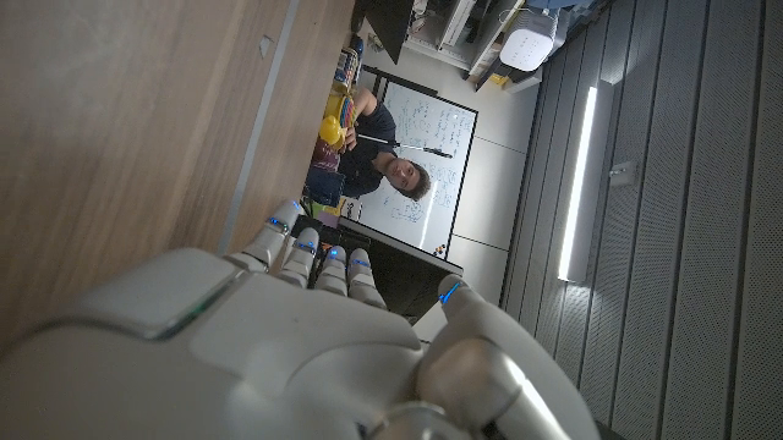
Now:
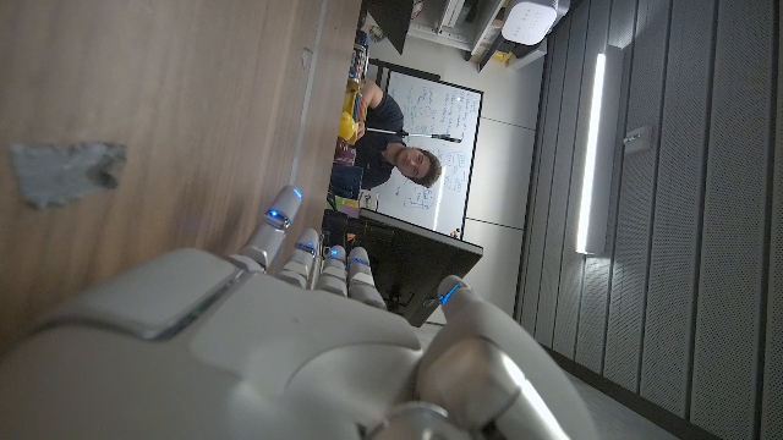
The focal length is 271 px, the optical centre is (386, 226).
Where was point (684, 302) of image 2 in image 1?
[659, 338]
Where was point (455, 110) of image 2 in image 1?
[450, 126]
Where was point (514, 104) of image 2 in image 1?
[507, 127]
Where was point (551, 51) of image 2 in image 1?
[546, 80]
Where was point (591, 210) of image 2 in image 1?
[575, 238]
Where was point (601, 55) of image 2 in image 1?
[593, 89]
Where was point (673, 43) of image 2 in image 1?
[660, 84]
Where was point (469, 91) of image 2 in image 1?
[464, 109]
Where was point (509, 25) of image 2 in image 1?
[507, 49]
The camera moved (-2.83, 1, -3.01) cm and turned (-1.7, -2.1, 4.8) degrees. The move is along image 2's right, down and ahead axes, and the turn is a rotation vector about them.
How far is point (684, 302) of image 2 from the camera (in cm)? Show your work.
Match in image 1: (659, 338)
Lens distortion: small, but non-square pixels can throw off triangulation
Estimated depth: about 123.4 cm
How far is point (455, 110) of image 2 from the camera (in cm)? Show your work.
Match in image 1: (450, 126)
Lens distortion: small, but non-square pixels can throw off triangulation
Estimated depth: about 218.4 cm
